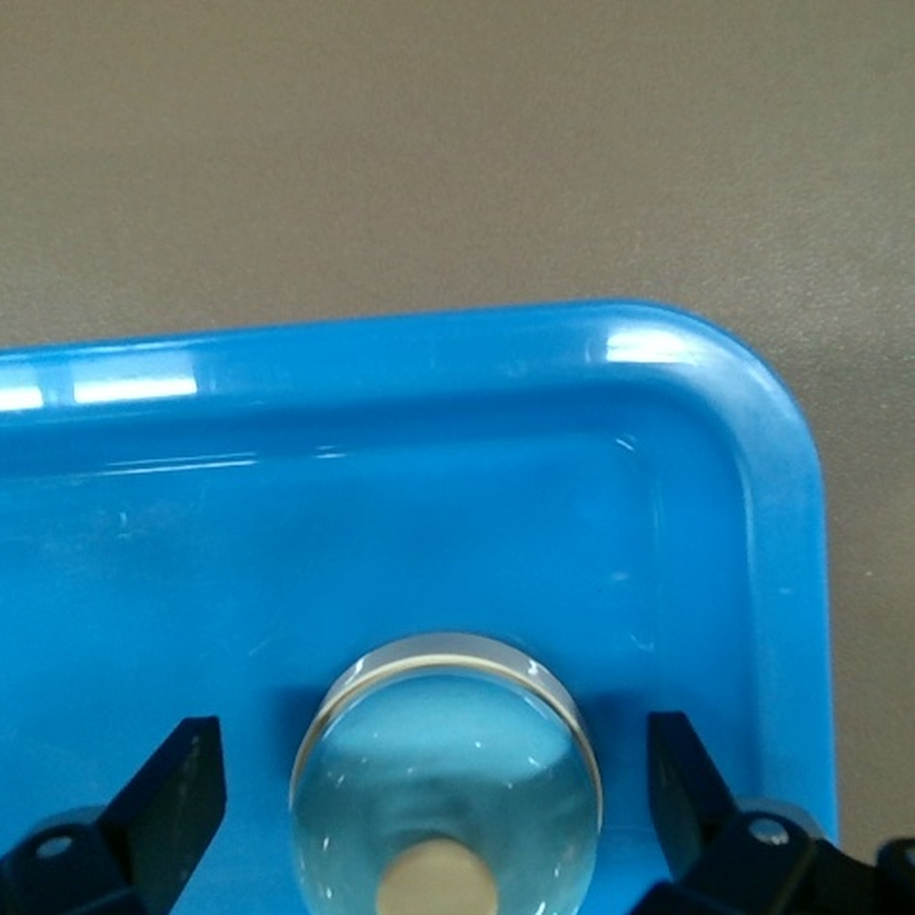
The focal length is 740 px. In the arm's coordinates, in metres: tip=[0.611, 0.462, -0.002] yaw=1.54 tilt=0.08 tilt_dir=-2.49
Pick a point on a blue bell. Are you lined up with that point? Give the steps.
Blue bell: pixel (445, 772)
Spot straight below the gripper: (434, 729)
Offset right in the image ≈ 0.006 m
Offset up in the image ≈ 0.007 m (measured in the arm's xy plane; from this camera angle, the point appears below the landing spot)
Image right, in the arm's axes = (cos(yaw), sin(yaw)) = (cos(1.54), sin(1.54)) = (0.031, 1.000)
Image up, in the arm's axes = (-sin(yaw), cos(yaw)) = (-1.000, 0.031)
Move = offset right · image right + offset up · image up = 0.006 · (0.031, 1.000) + 0.007 · (-1.000, 0.031) = (-0.007, 0.006) m
Goal = tip + move = (0.611, 0.462) + (-0.007, 0.006) = (0.604, 0.468) m
Distance to move = √((-0.007)² + 0.006²) = 0.009 m
Lined up (within 0.02 m)? 0.009 < 0.02, so yes
